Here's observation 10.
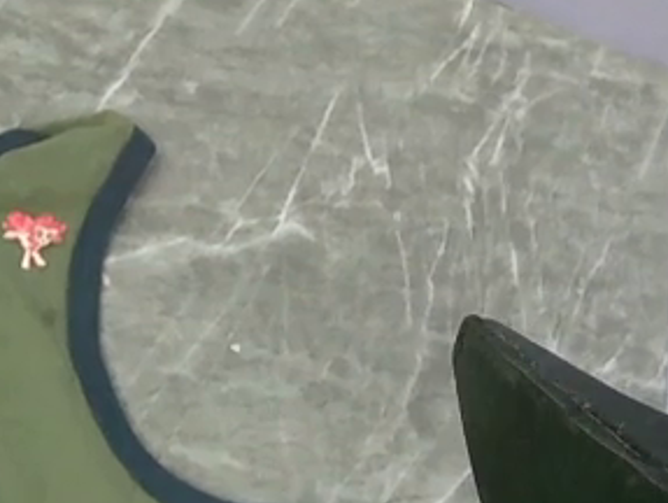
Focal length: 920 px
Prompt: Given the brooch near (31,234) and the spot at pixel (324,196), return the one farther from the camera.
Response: The spot at pixel (324,196) is farther.

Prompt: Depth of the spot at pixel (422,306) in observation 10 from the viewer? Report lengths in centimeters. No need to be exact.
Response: 53 cm.

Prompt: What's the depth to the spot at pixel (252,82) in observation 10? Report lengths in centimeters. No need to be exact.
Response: 53 cm.

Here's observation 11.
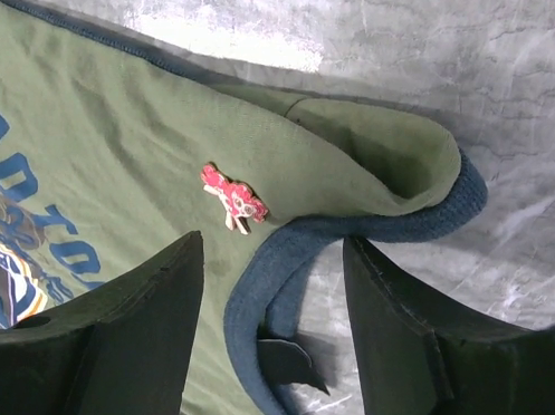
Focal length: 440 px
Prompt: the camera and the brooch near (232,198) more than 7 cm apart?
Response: yes

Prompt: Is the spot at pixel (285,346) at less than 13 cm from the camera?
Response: no

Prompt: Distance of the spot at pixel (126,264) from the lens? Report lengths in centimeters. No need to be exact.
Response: Approximately 21 cm.

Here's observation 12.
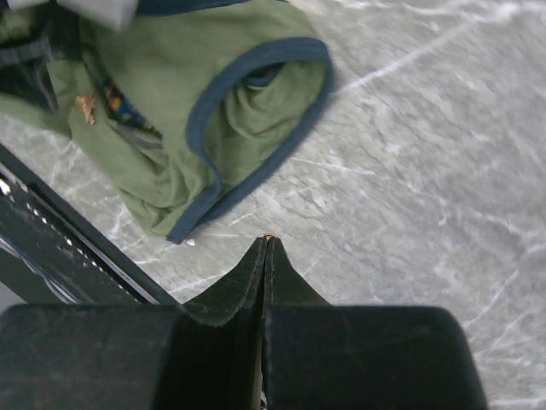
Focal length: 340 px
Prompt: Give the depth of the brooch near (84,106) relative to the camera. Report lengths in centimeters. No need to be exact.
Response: 33 cm.

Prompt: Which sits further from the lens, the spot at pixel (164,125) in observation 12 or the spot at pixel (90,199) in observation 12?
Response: My answer is the spot at pixel (90,199) in observation 12.

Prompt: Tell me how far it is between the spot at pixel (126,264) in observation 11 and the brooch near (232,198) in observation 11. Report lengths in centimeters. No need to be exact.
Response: Close to 8 cm.

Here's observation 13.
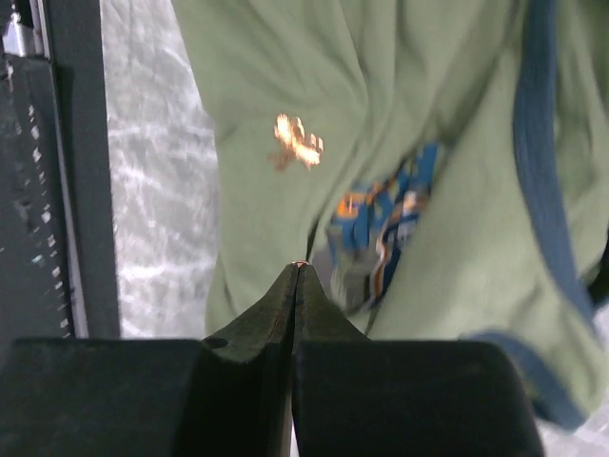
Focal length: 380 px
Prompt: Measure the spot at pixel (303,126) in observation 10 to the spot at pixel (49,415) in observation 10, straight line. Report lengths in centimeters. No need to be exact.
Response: About 22 cm apart.

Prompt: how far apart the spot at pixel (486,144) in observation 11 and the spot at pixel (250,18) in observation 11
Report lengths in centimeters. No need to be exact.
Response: Around 8 cm.

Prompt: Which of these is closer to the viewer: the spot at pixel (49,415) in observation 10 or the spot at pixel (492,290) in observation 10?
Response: The spot at pixel (49,415) in observation 10 is closer to the camera.

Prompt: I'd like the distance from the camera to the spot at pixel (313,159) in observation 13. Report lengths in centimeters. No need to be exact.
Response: Maybe 20 cm.

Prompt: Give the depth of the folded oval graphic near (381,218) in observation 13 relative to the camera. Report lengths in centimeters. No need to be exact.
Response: Its depth is about 20 cm.

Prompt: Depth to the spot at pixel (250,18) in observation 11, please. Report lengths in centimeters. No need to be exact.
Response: Roughly 13 cm.

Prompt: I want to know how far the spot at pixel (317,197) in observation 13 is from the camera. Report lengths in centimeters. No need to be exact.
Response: Roughly 20 cm.

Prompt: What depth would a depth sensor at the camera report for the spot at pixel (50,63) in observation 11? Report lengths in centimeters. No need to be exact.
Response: About 17 cm.

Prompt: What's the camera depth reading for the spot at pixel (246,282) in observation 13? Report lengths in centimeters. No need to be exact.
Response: Looks like 21 cm.

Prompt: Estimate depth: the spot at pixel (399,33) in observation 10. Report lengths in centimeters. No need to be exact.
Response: The depth is 57 cm.

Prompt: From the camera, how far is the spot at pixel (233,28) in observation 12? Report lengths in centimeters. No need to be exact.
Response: Looks like 26 cm.

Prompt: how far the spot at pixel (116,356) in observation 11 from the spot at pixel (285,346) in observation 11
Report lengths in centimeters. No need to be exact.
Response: Around 14 cm.

